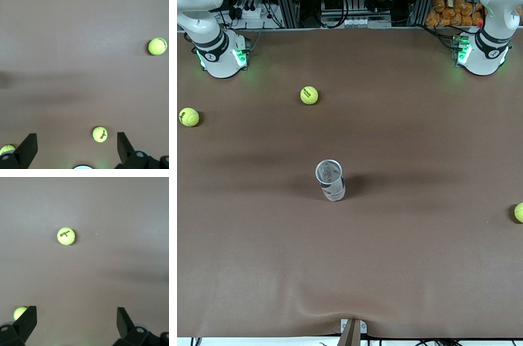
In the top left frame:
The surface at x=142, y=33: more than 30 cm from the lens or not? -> Yep
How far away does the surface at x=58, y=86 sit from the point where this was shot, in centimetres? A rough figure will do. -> Approx. 62 cm
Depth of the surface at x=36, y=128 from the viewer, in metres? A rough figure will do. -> Approx. 0.67 m
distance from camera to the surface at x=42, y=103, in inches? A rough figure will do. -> Approx. 25 in
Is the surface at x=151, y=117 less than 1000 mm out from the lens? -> Yep
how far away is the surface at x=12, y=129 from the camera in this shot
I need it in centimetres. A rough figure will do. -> Approx. 67 cm
